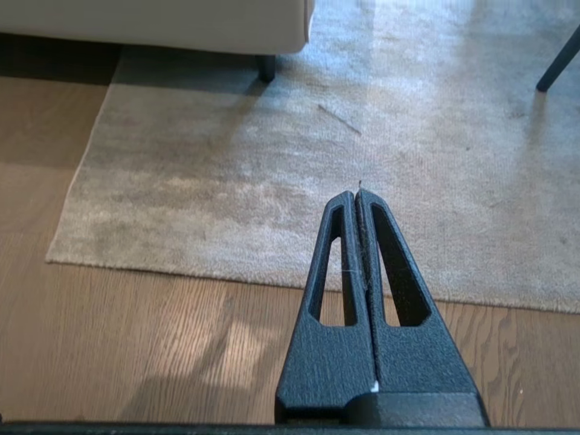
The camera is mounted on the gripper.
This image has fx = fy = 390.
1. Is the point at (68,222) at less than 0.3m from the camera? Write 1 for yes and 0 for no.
0
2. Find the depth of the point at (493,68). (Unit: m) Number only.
0.853
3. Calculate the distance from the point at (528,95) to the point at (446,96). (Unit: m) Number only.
0.186
